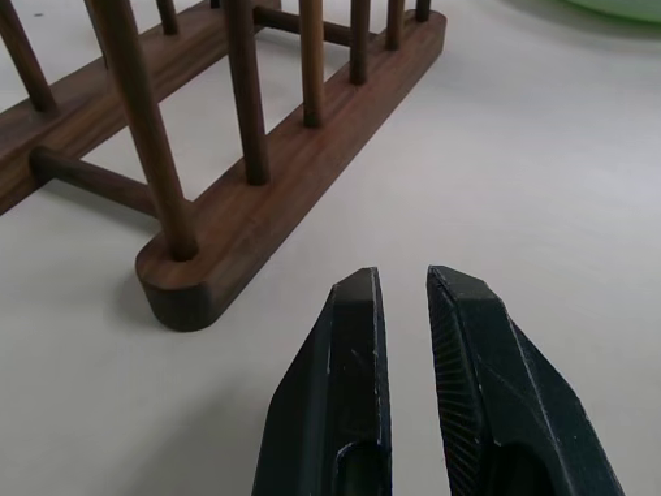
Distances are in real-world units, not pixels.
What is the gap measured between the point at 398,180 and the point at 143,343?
4.40 inches

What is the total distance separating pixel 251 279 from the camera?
0.563ft

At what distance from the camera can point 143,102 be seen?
120 millimetres

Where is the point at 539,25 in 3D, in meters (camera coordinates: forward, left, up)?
(0.298, -0.125, 0.134)

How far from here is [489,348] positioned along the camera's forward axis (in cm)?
7.0

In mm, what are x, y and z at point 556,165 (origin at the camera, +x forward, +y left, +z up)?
(210, -95, 35)

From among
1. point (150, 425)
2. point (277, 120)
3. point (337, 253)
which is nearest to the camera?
point (150, 425)

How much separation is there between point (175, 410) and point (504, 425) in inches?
4.07

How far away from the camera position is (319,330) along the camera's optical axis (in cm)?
7.9

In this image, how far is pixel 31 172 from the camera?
0.201 meters

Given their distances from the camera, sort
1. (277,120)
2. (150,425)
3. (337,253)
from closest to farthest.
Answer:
1. (150,425)
2. (337,253)
3. (277,120)

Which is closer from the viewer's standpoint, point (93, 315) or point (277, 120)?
point (93, 315)

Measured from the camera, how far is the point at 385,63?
236 millimetres

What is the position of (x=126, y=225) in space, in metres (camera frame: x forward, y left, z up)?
(0.190, 0.074, 0.008)

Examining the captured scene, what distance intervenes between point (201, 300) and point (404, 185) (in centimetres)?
9.4

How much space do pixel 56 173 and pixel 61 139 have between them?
18mm

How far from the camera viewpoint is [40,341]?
15.6 cm

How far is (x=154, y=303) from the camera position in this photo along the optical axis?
0.154 meters

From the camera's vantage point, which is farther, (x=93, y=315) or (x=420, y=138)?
(x=420, y=138)

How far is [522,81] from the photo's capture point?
25.7 cm

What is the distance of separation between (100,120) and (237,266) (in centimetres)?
11.2

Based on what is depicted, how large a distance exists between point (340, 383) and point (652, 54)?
0.991ft

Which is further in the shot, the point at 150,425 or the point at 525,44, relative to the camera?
the point at 525,44
